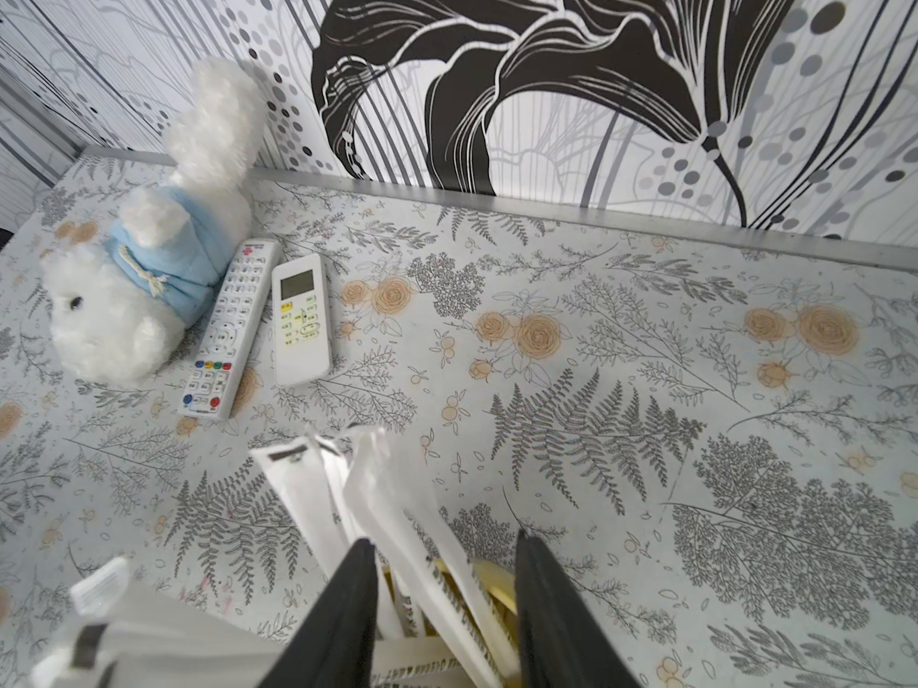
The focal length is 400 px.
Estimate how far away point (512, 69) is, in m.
0.327
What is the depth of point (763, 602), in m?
0.247
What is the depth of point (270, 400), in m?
0.375
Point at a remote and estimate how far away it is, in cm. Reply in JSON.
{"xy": [223, 349], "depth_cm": 38.4}
